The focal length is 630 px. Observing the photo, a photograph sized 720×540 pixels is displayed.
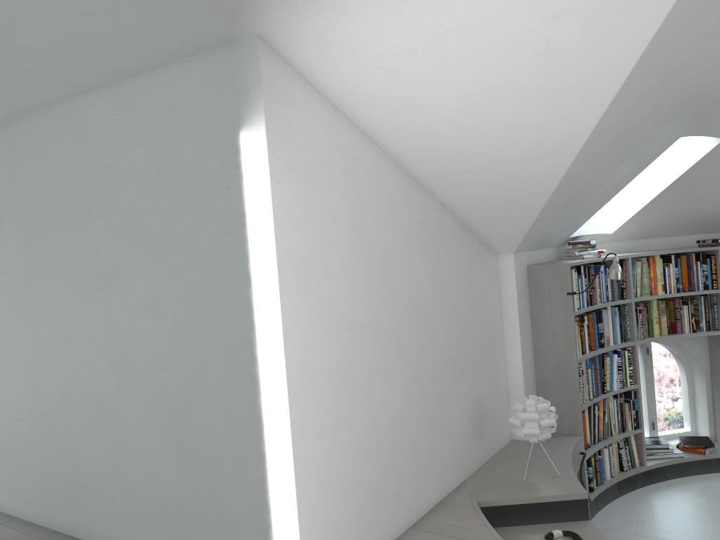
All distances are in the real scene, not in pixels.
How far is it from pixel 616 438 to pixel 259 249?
400cm

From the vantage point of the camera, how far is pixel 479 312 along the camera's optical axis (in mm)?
4595

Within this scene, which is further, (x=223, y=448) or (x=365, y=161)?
(x=365, y=161)

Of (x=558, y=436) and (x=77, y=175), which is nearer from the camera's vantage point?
(x=77, y=175)

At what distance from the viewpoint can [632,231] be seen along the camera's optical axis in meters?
5.78

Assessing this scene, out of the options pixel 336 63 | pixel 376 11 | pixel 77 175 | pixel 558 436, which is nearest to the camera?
pixel 376 11

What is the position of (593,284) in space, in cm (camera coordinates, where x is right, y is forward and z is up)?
(198, 530, -12)

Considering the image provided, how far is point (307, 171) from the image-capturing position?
3.00 metres

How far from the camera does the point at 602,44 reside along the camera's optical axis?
8.16 ft

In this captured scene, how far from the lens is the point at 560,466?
4.37 m

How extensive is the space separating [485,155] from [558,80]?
2.57 feet

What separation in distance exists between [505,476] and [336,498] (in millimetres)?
1636

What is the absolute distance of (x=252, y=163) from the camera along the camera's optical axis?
282cm

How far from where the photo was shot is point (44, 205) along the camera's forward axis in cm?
380

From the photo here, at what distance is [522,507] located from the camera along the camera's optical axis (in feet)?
12.8

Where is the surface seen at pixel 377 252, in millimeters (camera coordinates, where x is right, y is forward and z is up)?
(98, 3485, 101)

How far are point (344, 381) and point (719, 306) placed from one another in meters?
4.24

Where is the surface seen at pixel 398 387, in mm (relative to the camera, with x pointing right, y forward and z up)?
(218, 3601, -672)

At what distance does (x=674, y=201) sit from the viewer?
545 centimetres

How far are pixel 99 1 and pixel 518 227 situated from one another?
2.94 meters

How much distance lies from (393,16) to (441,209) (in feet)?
5.95

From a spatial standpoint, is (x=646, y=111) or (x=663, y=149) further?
(x=663, y=149)

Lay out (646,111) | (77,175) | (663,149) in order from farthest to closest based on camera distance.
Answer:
(663,149) → (77,175) → (646,111)
